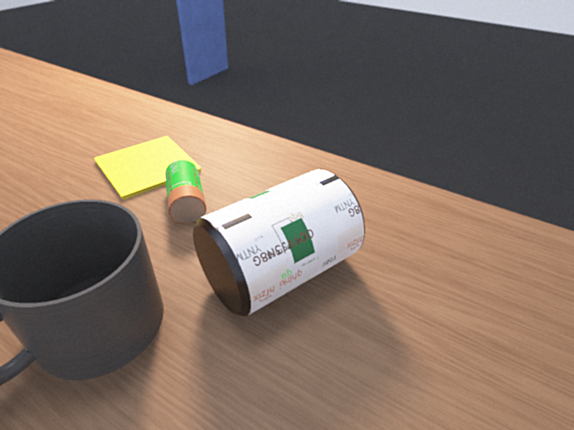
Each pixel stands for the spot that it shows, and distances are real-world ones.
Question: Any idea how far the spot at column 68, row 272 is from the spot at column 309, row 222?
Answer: Approx. 7.2 in

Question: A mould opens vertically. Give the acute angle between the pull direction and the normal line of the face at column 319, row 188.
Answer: Approx. 8°

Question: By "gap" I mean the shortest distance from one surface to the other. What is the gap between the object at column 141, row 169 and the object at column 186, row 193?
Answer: Approx. 0.4 in

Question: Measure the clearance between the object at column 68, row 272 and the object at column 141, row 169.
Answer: Approx. 3.9 in

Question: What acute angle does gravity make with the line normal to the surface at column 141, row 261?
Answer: Approx. 90°

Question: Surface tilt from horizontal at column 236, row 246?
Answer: Approx. 29°

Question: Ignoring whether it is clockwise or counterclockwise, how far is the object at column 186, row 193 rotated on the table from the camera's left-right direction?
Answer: Approx. 73°

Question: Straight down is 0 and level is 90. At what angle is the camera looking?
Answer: Approx. 50°

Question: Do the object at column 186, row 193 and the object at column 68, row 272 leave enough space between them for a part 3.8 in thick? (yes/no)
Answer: No

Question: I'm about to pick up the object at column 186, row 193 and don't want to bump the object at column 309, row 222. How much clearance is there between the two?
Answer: Approx. 2.1 in

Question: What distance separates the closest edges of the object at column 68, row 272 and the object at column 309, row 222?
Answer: Approx. 1.3 in

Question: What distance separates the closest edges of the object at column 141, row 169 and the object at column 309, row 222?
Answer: Approx. 5.2 in

